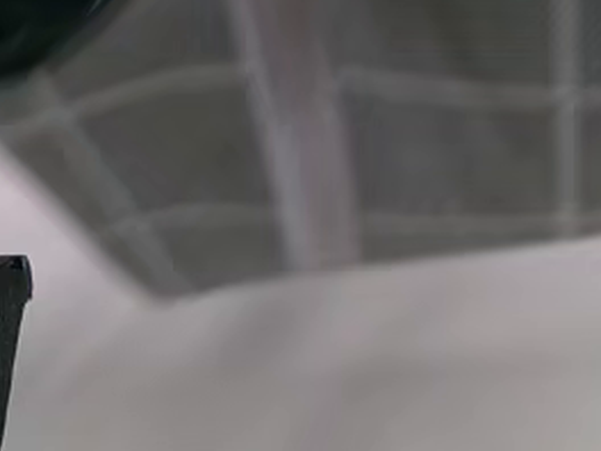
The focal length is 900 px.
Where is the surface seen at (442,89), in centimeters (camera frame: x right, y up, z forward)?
(2.4, 2.3, 15.6)

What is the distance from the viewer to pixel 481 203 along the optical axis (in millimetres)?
180

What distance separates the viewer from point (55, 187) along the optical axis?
0.573 ft

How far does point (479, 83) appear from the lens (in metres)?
0.155

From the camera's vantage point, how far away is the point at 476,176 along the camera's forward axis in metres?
0.174

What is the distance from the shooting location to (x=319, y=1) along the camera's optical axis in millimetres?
138

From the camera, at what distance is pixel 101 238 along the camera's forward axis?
0.610 ft

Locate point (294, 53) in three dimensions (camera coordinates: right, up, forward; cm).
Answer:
(-0.1, 2.7, 14.4)

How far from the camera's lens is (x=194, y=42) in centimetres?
14.3

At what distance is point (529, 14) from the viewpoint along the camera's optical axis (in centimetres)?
14.4

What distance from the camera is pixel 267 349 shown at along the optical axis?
0.710 ft
